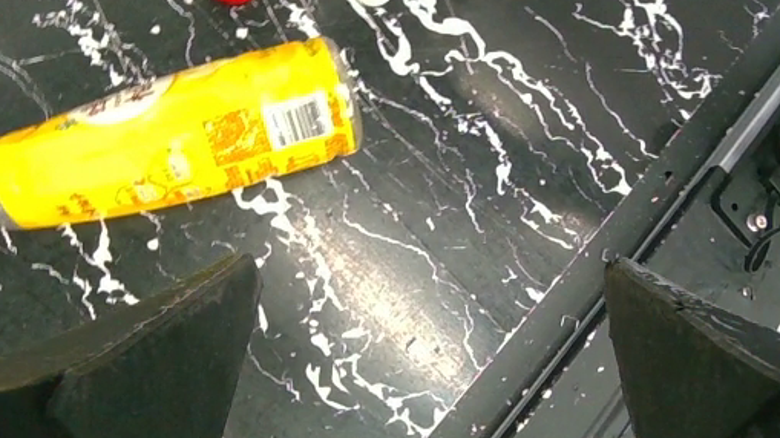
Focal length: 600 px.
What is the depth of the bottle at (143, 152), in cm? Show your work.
Real span ≈ 6.2 cm
Opposite edges: (125, 88), (160, 207)
Span in the image = √((160 - 125)² + (207 - 88)²) = 124 px
Distance = focal length × real span / span in the image = 600 × 6.2 / 124 = 30.0 cm
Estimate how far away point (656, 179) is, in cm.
45.2
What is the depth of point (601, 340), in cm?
41.2
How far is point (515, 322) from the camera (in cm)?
39.5
